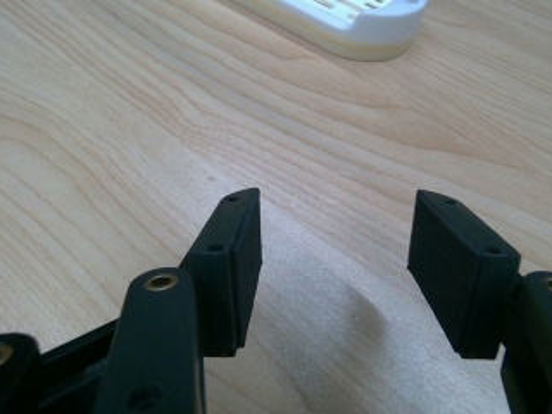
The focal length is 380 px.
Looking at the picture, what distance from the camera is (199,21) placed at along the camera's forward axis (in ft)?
0.654

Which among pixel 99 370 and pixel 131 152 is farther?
pixel 131 152

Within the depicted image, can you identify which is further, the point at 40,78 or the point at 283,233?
the point at 40,78

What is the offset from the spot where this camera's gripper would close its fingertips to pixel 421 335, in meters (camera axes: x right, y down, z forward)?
(0.028, 0.034, 0.003)

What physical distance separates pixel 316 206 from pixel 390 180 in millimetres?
34

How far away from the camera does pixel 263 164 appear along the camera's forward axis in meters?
0.149

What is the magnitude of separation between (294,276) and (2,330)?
0.085 metres

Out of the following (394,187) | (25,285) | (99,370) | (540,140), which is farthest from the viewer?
(540,140)

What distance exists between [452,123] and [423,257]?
4.11 inches

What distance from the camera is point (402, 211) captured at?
140 mm

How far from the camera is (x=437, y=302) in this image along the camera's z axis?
85mm

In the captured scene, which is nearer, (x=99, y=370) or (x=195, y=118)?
(x=99, y=370)

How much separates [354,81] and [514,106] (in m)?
0.084

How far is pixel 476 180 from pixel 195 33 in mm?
153

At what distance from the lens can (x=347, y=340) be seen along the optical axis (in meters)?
0.113

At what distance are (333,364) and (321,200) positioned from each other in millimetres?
58

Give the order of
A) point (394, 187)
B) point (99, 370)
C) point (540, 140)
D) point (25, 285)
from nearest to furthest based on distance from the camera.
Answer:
point (99, 370) < point (25, 285) < point (394, 187) < point (540, 140)

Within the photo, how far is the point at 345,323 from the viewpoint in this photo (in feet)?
0.380

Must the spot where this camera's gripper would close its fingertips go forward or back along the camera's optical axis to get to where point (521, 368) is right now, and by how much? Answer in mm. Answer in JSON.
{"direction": "back", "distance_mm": 49}

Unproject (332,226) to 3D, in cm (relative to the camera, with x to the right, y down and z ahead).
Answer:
(2.1, 0.7, 13.5)

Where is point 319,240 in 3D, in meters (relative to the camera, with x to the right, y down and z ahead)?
(0.016, 0.012, 0.132)

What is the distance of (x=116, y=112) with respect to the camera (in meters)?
0.159

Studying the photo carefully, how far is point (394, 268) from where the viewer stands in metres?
0.127

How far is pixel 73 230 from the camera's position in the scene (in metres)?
0.129

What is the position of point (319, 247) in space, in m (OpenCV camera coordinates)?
(0.016, 0.014, 0.130)

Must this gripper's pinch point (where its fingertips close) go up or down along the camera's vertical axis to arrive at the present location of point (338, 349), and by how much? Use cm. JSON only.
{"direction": "down", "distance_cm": 3.6}

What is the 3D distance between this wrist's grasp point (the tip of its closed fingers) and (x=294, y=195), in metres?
0.034
